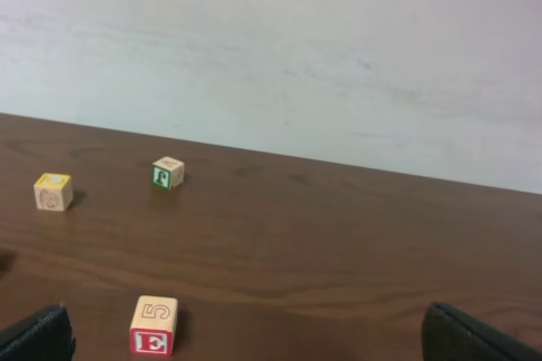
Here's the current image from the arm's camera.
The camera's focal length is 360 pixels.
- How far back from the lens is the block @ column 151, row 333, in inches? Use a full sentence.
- The block @ column 151, row 333 appears at a camera distance of 10.0 inches.
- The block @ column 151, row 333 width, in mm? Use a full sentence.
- Side to side, the width of the block @ column 151, row 333 is about 31 millimeters.
